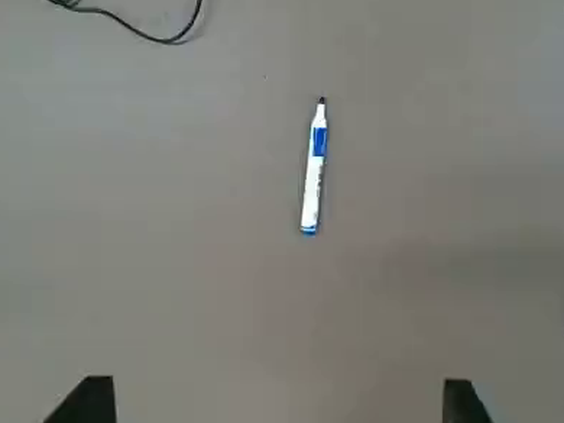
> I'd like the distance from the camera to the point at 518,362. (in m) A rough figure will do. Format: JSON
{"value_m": 0.58}
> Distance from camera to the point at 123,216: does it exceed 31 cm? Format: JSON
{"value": true}
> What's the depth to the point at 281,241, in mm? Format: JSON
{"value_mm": 581}
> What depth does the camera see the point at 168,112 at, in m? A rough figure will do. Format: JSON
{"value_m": 0.57}
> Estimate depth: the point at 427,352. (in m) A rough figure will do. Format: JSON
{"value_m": 0.58}
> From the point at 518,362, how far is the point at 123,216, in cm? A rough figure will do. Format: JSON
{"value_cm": 44}
